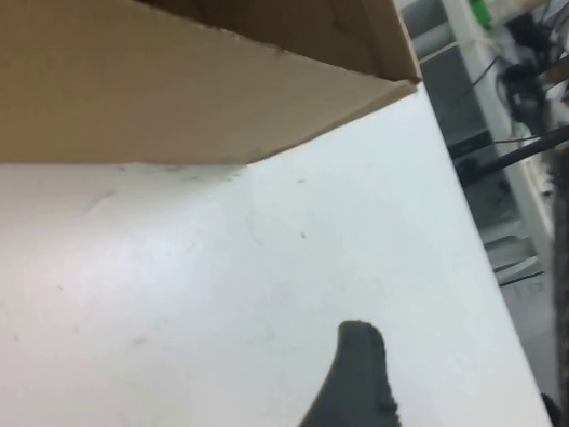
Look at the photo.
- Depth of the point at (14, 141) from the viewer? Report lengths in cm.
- 25.6 centimeters.
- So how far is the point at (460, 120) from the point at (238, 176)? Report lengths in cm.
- 110.8 centimeters.
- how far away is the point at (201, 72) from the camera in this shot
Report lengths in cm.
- 23.9 centimeters.
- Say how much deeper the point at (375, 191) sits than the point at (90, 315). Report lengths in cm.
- 30.2 centimeters.
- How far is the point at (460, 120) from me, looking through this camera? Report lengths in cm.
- 143.3 centimeters.
